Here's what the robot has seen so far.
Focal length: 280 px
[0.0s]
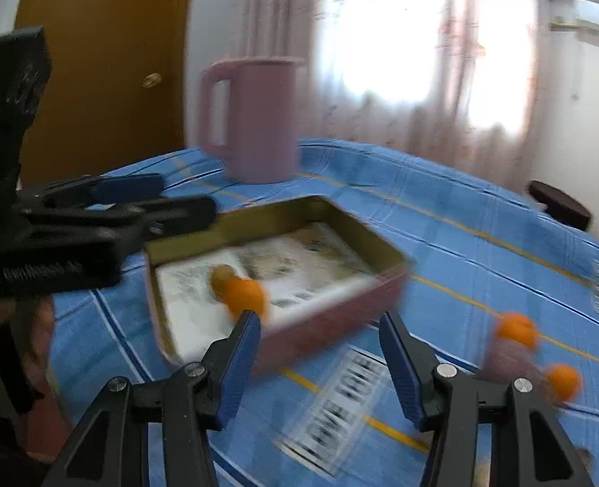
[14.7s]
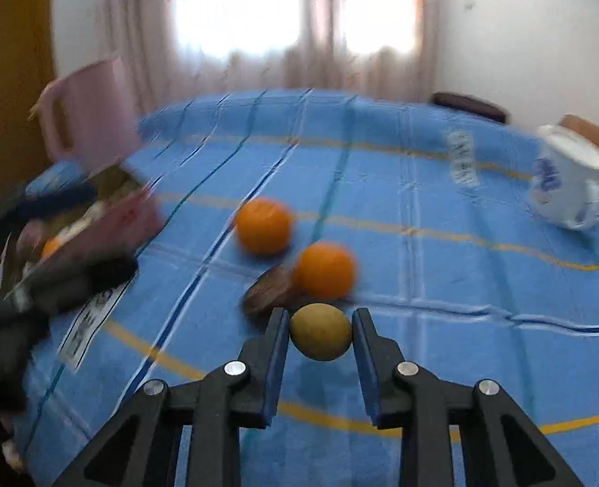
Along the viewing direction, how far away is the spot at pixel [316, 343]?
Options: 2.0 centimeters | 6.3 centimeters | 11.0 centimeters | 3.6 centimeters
11.0 centimeters
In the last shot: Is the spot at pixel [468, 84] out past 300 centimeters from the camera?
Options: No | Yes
No
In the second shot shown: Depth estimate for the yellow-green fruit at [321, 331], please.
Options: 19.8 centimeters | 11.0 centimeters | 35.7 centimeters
11.0 centimeters
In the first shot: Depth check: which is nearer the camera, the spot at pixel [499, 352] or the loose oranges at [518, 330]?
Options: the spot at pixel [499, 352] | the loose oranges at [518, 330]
the spot at pixel [499, 352]
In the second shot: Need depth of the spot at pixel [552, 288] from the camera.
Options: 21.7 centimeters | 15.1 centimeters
15.1 centimeters
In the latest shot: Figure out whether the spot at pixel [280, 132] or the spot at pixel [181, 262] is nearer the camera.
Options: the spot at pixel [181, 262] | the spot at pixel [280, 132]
the spot at pixel [181, 262]
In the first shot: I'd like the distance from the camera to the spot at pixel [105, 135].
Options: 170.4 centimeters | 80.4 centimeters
80.4 centimeters
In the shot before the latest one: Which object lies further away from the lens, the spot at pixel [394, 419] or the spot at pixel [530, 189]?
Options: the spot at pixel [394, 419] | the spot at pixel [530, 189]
the spot at pixel [530, 189]
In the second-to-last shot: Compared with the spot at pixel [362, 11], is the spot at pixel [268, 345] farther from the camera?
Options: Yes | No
No
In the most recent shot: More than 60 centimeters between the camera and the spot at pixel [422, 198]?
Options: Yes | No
No
